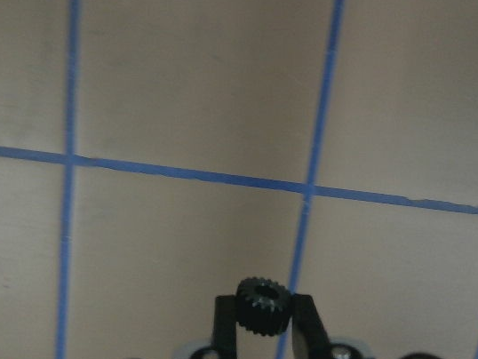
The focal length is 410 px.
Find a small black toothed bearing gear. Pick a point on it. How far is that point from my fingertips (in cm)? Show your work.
Where the fingertips would meet: at (264, 324), depth ≈ 16.0 cm
Small black toothed bearing gear: at (261, 299), depth ≈ 15.0 cm
Forward = object depth − fingertip depth = 15.0 − 16.0 = -1.0 cm
Right of the fingertips ≈ -0.2 cm
Down from the fingertips ≈ -1.3 cm
Distance = √(forward² + right² + down²) = √((-1.0)² + (-0.2)² + (-1.3)²) = 1.7 cm
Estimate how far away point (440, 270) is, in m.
0.462
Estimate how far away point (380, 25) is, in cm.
39.8
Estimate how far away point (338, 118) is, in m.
0.415
